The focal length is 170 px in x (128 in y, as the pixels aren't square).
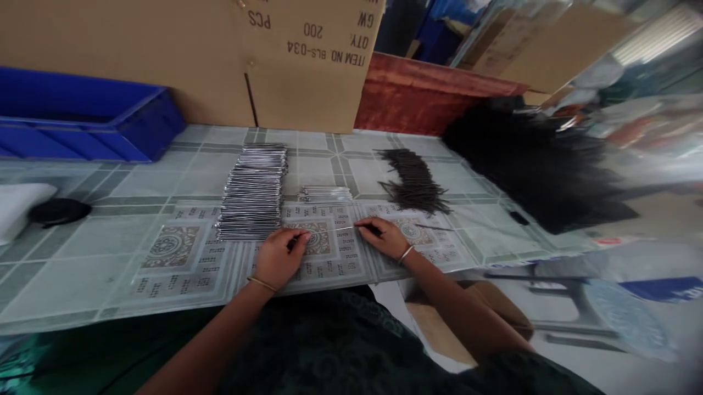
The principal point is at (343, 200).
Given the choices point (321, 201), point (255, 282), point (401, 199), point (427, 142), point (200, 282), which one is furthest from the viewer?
point (427, 142)

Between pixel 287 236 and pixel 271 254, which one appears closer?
pixel 271 254

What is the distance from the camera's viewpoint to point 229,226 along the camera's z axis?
34.5cm

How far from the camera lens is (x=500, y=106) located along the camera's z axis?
2.065 ft

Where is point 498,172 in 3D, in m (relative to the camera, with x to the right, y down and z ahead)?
(0.566, -0.136, 0.635)

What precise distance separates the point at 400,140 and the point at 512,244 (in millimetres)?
616

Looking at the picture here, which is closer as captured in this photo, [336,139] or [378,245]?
[378,245]

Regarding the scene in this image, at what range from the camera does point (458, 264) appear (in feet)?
1.313

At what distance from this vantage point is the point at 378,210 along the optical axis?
0.458 metres

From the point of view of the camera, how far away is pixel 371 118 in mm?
682

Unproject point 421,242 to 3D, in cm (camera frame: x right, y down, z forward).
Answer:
(18.5, 13.5, 41.6)

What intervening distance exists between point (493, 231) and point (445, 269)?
0.239m

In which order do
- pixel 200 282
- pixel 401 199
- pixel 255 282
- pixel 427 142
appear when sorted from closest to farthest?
pixel 255 282, pixel 200 282, pixel 401 199, pixel 427 142

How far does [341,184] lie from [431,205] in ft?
0.904

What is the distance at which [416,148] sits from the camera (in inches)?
28.94

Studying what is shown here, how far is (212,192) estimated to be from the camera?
402 mm

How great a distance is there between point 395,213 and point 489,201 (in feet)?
1.260

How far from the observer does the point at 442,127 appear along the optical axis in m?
0.780

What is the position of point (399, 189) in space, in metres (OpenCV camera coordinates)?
(0.168, -0.043, 0.526)

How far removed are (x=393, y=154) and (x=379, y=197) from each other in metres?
0.264

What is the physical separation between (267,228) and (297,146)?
38.2cm

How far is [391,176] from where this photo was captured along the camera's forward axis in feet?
1.868
